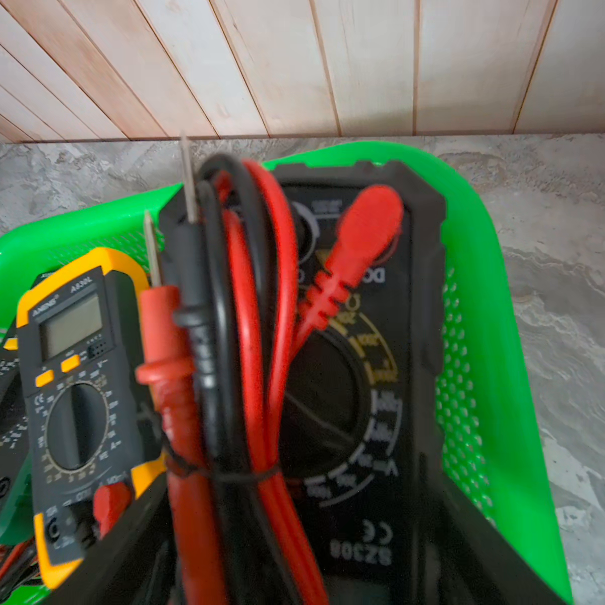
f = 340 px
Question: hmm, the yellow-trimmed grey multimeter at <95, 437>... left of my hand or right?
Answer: Left

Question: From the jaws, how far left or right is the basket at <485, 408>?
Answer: Right: 75 mm

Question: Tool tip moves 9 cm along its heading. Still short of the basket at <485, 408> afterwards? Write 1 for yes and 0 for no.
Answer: 0

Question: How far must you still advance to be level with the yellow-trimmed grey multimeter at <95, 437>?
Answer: About 48 mm

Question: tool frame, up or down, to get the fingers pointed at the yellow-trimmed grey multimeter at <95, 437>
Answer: Down

